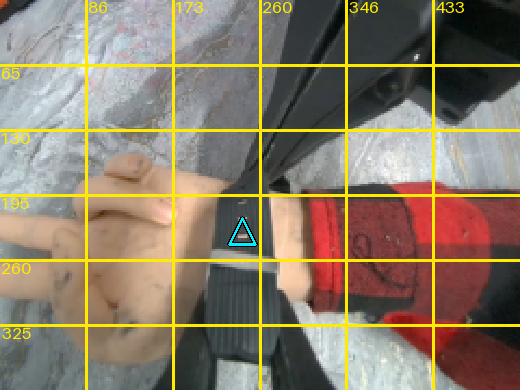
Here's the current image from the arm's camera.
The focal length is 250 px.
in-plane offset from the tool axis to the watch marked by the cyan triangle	left by 0.1 in, up by 1.1 in
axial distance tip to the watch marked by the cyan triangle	0.3 in
